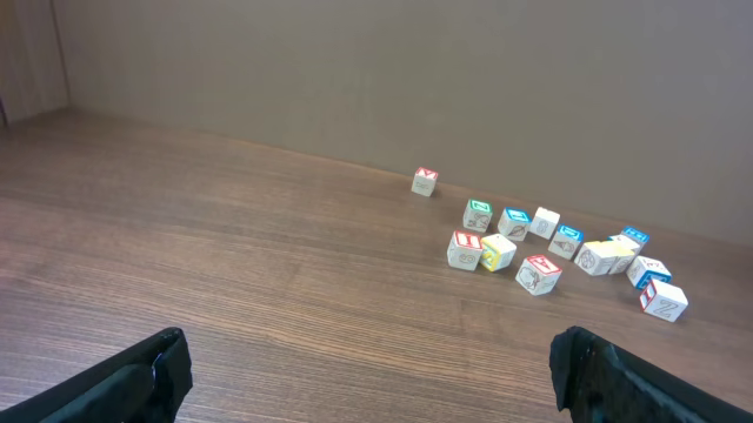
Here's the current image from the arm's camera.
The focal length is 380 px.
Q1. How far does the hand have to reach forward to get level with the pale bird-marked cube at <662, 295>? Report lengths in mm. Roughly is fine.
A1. 258 millimeters

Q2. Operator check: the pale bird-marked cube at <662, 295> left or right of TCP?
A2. Right

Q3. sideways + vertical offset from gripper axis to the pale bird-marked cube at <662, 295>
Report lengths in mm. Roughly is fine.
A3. Right: 308 millimeters / down: 188 millimeters

